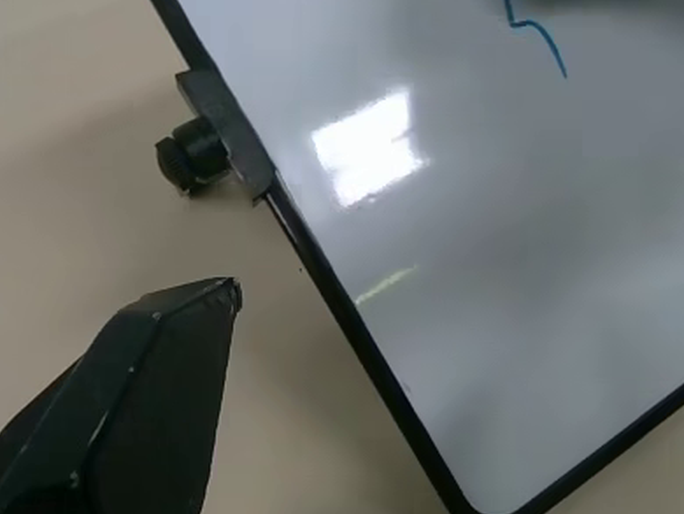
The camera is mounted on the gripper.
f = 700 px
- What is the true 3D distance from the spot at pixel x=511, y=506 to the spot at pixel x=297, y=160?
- 9.6 cm.
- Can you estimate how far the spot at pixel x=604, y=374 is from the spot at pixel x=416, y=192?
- 6.5 cm.
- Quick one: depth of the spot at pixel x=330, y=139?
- 16.6 cm.
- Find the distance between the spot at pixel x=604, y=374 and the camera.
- 16.8 cm.
